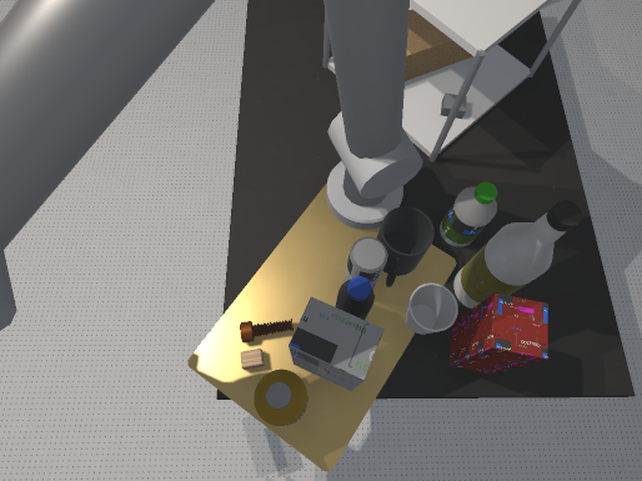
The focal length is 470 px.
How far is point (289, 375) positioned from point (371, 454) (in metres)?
0.897

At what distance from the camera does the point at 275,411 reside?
0.596 m

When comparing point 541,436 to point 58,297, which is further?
point 58,297

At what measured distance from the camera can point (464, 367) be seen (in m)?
0.729

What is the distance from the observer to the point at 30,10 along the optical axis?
249 millimetres

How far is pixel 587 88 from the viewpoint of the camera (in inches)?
73.70

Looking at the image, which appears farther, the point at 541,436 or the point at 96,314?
the point at 96,314

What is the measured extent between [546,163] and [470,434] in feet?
2.928

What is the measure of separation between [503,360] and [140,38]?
1.834 ft

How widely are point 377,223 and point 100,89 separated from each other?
1.863ft

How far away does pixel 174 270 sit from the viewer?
1.566m

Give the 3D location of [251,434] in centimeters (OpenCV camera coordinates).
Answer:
(-20.0, 55.9, 139.7)

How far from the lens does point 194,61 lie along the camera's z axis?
73.83 inches

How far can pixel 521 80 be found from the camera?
921 mm

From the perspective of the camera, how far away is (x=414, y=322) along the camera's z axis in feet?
2.268

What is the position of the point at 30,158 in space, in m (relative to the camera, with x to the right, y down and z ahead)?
(-0.170, -0.049, 0.279)
